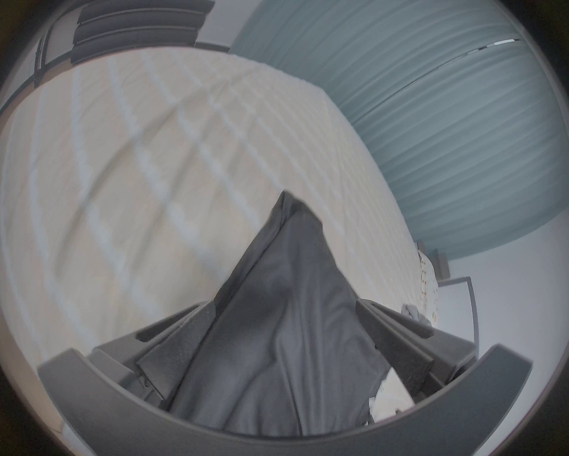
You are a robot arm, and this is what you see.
What depth does the camera see the spot at pixel (400,273) at (inches)? Just the number. 20.9
What's the camera depth reading for the spot at pixel (250,169) (inches)? Just the number. 8.3
In terms of depth, which comes first from the camera: the spot at pixel (204,278) or the spot at pixel (270,250)? spot at pixel (204,278)
The spot at pixel (319,216) and the spot at pixel (348,148): which one is nearer to the camera? spot at pixel (319,216)
Estimate the distance that separates the spot at pixel (400,273) and the spot at pixel (204,278). Answer in inches. Just the number. 27.8
The spot at pixel (230,207) is how far from the camera (inches)? Just the number. 6.8
